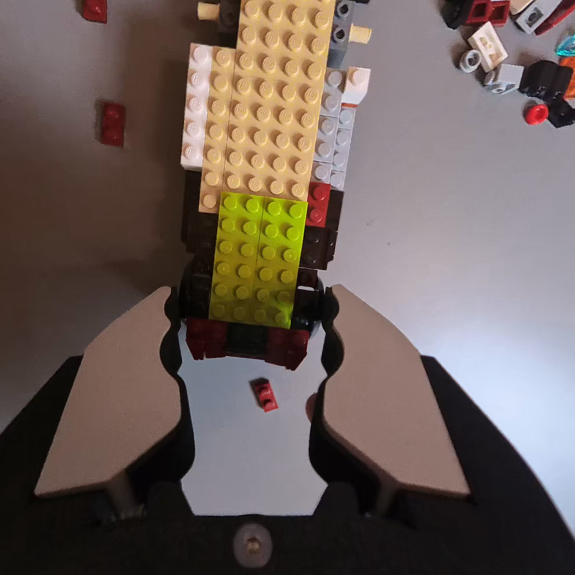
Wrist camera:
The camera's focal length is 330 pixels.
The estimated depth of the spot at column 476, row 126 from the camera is 17cm.
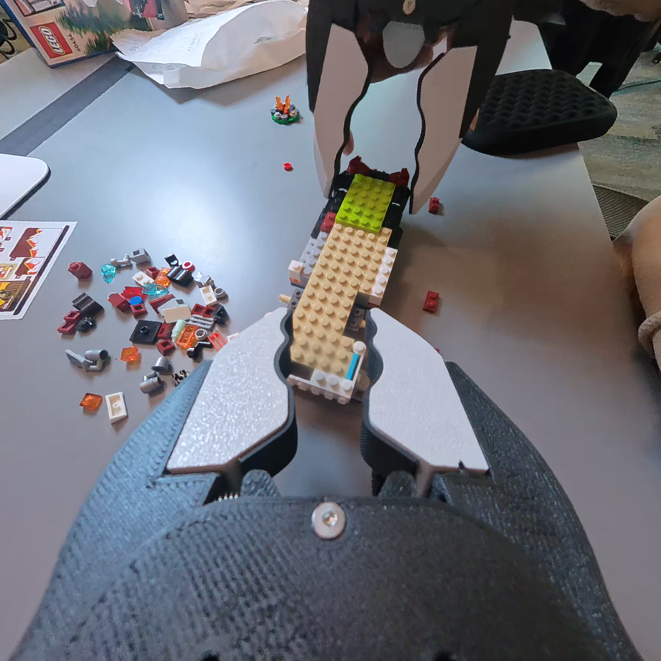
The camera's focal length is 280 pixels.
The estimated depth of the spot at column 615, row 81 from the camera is 89cm.
